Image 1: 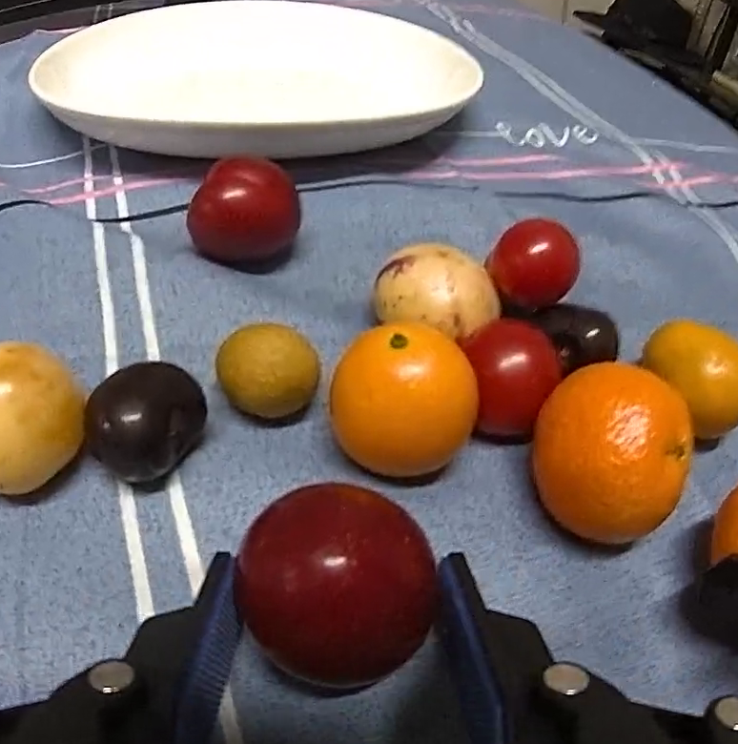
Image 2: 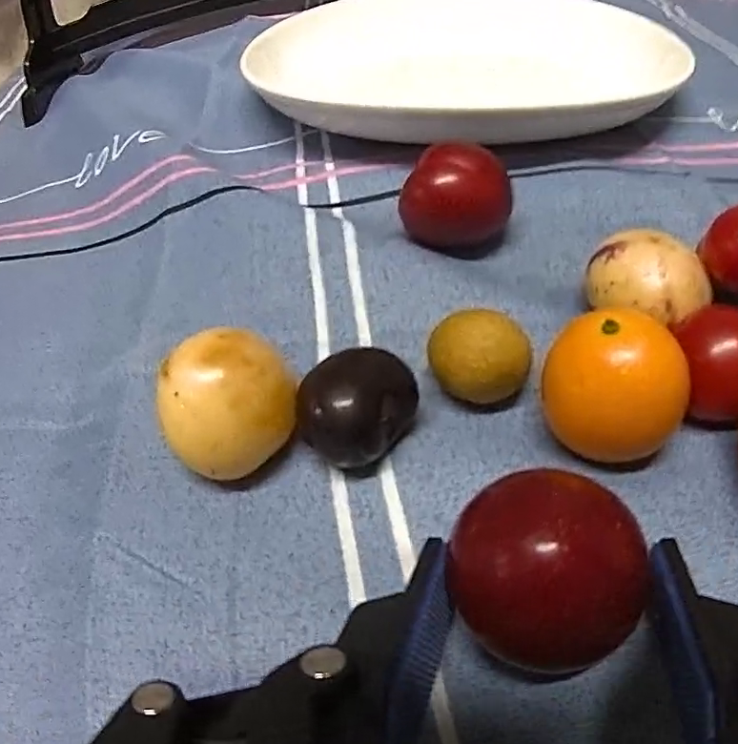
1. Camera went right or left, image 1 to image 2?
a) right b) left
b)
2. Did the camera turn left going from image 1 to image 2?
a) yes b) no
a)
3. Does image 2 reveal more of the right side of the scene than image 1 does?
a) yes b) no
b)
